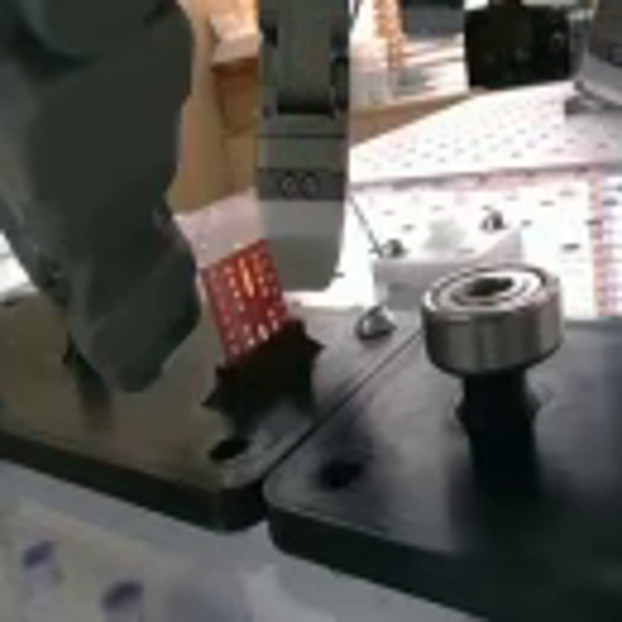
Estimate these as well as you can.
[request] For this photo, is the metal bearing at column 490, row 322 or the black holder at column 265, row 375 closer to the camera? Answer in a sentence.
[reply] In this photo, of the metal bearing at column 490, row 322 and the black holder at column 265, row 375, the one closer to the camera is the metal bearing.
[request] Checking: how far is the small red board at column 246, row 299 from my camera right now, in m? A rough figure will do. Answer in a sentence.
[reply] The depth of the small red board at column 246, row 299 is 0.15 m.
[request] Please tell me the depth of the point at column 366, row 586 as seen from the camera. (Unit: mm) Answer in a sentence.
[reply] The point at column 366, row 586 has a depth from the camera of 96 mm.
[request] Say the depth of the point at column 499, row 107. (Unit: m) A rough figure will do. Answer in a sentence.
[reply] The range from the camera to the point at column 499, row 107 is 0.61 m.
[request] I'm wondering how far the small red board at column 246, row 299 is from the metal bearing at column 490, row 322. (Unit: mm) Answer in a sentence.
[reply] The straight-line distance between the metal bearing at column 490, row 322 and the small red board at column 246, row 299 is 64 mm.
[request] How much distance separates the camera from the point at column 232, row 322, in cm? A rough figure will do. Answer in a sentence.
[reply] The point at column 232, row 322 lies at roughly 15 cm from the camera.
